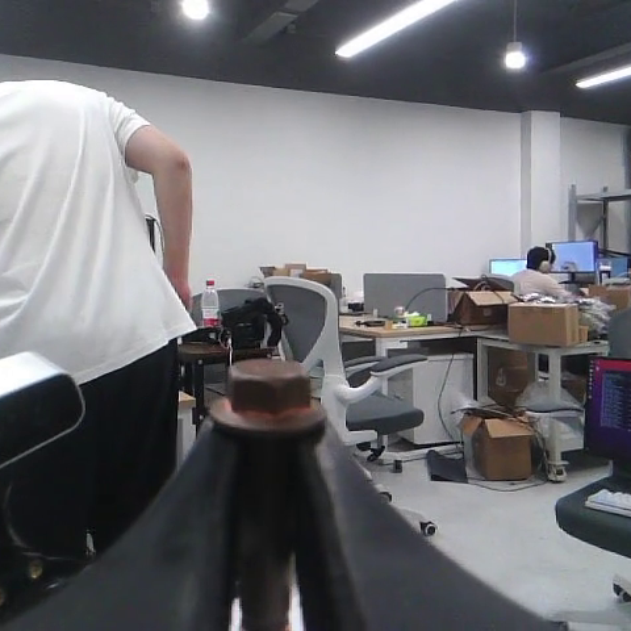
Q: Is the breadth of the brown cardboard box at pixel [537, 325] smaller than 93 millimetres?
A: no
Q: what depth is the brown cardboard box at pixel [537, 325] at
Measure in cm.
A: The depth is 359.6 centimetres.
